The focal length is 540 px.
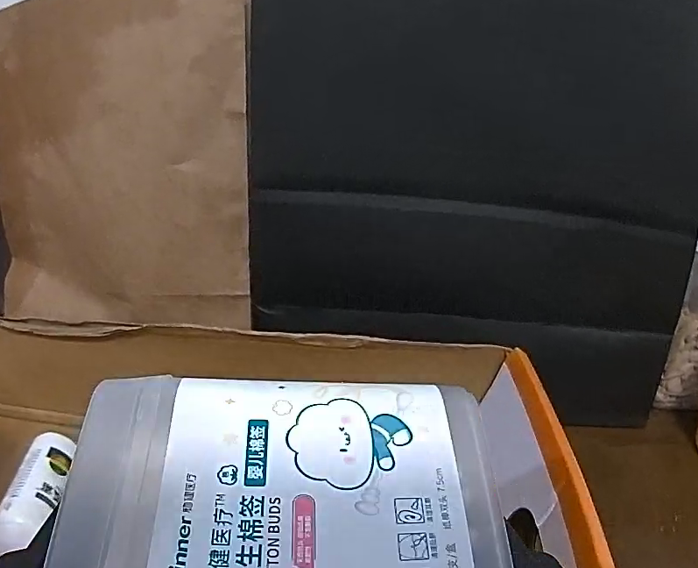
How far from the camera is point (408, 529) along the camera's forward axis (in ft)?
0.274

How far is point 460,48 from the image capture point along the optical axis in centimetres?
24.2

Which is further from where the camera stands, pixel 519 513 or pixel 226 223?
pixel 226 223

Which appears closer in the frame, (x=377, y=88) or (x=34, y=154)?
(x=377, y=88)

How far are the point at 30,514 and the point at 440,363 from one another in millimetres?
195

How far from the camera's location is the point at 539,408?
0.199 metres

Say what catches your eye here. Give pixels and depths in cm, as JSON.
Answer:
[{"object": "black paper bag", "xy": [477, 107], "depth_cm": 25.1}, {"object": "white bottle", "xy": [26, 491], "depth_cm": 18.5}]

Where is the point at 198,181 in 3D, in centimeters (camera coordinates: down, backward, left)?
(-6.2, -30.9, 8.8)

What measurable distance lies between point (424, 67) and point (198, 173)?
0.146 meters

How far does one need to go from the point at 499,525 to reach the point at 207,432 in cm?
5.6

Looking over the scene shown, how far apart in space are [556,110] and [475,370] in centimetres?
13.6

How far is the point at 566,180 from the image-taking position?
0.260m

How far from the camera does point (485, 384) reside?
250 mm

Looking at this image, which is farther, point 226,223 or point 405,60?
point 226,223

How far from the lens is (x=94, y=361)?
25.6 cm

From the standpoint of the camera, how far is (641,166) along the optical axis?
0.253m

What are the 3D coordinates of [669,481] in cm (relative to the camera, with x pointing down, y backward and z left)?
(10.5, -25.6, -19.0)

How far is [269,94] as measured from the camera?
0.253 metres
